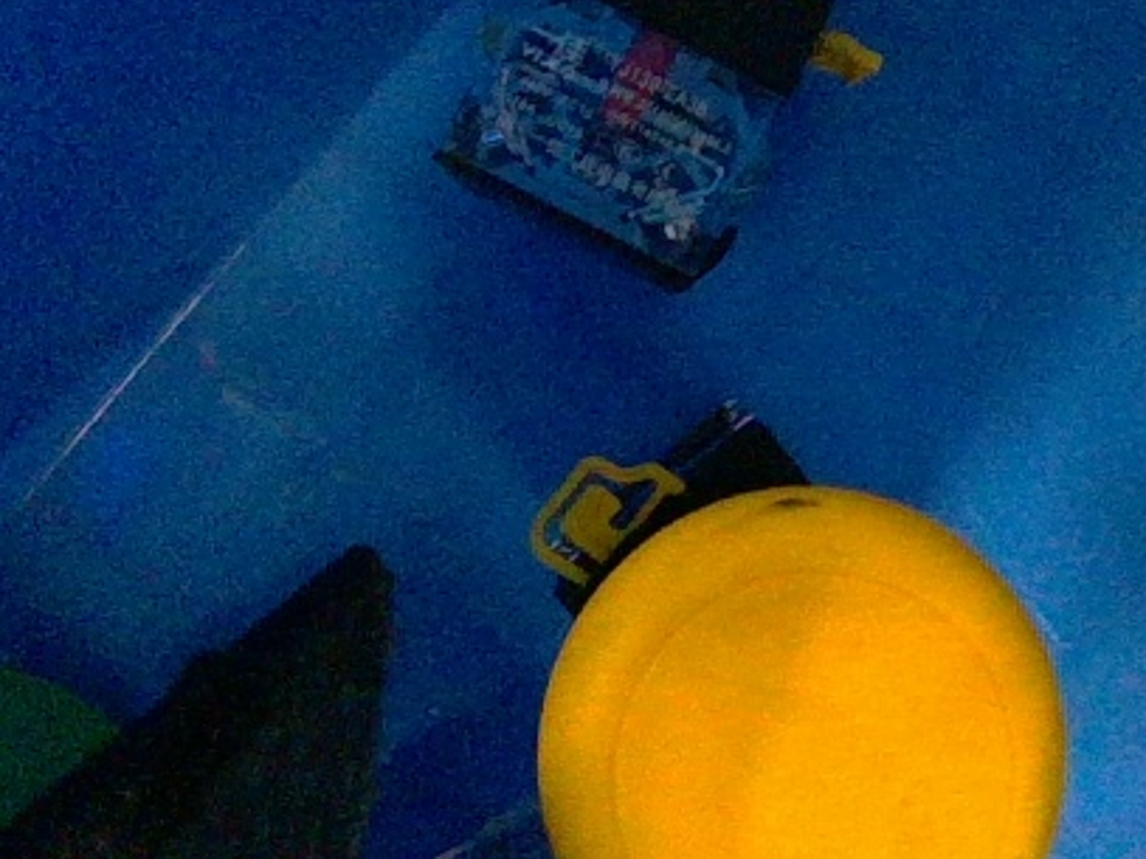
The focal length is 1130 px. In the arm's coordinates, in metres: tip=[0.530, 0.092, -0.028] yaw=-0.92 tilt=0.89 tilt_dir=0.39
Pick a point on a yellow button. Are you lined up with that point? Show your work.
Yellow button: at (803, 739)
Where the gripper would land if it went straight down: (818, 568)
Offset right in the image ≈ -0.010 m
Offset up in the image ≈ -0.014 m
Image right, in the arm's axes = (cos(yaw), sin(yaw)) = (cos(-0.92), sin(-0.92)) = (0.606, -0.796)
Image up, in the arm's axes = (-sin(yaw), cos(yaw)) = (0.796, 0.606)
Move = offset right × image right + offset up × image up = -0.010 × (0.606, -0.796) + (-0.014) × (0.796, 0.606) = (-0.017, -0.001) m
Target = tip + move = (0.530, 0.092) + (-0.017, -0.001) = (0.513, 0.091) m
Length of the move = √((-0.017)² + (-0.001)²) = 0.017 m
Lined up (within 0.02 m)? 0.017 < 0.02, so yes
